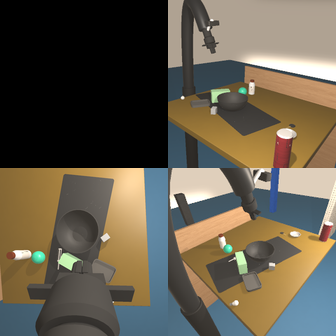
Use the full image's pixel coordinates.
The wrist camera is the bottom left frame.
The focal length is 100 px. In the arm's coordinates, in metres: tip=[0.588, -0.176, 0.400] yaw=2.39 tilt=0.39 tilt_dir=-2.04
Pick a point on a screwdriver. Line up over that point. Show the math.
Screwdriver: pixel (59, 255)
Where the gripper would land: (92, 254)
Gap right in the image ~ -0.153 m
Gap up in the image ~ -0.009 m
Image right, in the arm's axes = (cos(yaw), sin(yaw)) = (cos(2.39), sin(2.39)) = (-0.731, 0.683)
Image up, in the arm's axes = (-sin(yaw), cos(yaw)) = (-0.683, -0.731)
Move = gap right * image right + gap up * image up = -0.153 * (-0.731, 0.683) + (-0.009) * (-0.683, -0.731) = (0.118, -0.098) m
New position = tip + move = (0.588, -0.176) + (0.118, -0.098) = (0.706, -0.274) m
Length of the move = sqrt(0.118**2 + (-0.098)**2) = 0.153 m
Lined up to begin with (within 0.02 m)? 0.153 >= 0.02, so no
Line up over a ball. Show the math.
Ball: pixel (38, 257)
Where the gripper would land: (92, 254)
Gap right in the image ~ -0.235 m
Gap up in the image ~ -0.015 m
Image right, in the arm's axes = (cos(yaw), sin(yaw)) = (cos(2.39), sin(2.39)) = (-0.731, 0.683)
Image up, in the arm's axes = (-sin(yaw), cos(yaw)) = (-0.683, -0.731)
Move = gap right * image right + gap up * image up = -0.235 * (-0.731, 0.683) + (-0.015) * (-0.683, -0.731) = (0.182, -0.150) m
New position = tip + move = (0.588, -0.176) + (0.182, -0.150) = (0.770, -0.326) m
Length of the move = sqrt(0.182**2 + (-0.150)**2) = 0.236 m
Lined up to begin with (within 0.02 m)? 0.236 >= 0.02, so no
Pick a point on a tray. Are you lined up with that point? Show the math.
Tray: pixel (103, 269)
Where the gripper would land: (92, 254)
Gap right in the image ~ 0.053 m
Gap up in the image ~ -0.064 m
Image right, in the arm's axes = (cos(yaw), sin(yaw)) = (cos(2.39), sin(2.39)) = (-0.731, 0.683)
Image up, in the arm's axes = (-sin(yaw), cos(yaw)) = (-0.683, -0.731)
Move = gap right * image right + gap up * image up = 0.053 * (-0.731, 0.683) + (-0.064) * (-0.683, -0.731) = (0.005, 0.083) m
New position = tip + move = (0.588, -0.176) + (0.005, 0.083) = (0.593, -0.093) m
Length of the move = sqrt(0.005**2 + 0.083**2) = 0.083 m
Lined up (within 0.02 m)? 0.083 >= 0.02, so no
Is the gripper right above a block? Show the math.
Block: pixel (105, 237)
Where the gripper would land: (92, 254)
Gap right in the image ~ 0.053 m
Gap up in the image ~ 0.074 m
Image right, in the arm's axes = (cos(yaw), sin(yaw)) = (cos(2.39), sin(2.39)) = (-0.731, 0.683)
Image up, in the arm's axes = (-sin(yaw), cos(yaw)) = (-0.683, -0.731)
Move = gap right * image right + gap up * image up = 0.053 * (-0.731, 0.683) + 0.074 * (-0.683, -0.731) = (-0.089, -0.018) m
New position = tip + move = (0.588, -0.176) + (-0.089, -0.018) = (0.499, -0.194) m
Length of the move = sqrt((-0.089)**2 + (-0.018)**2) = 0.091 m
Lined up (within 0.02 m)? 0.091 >= 0.02, so no
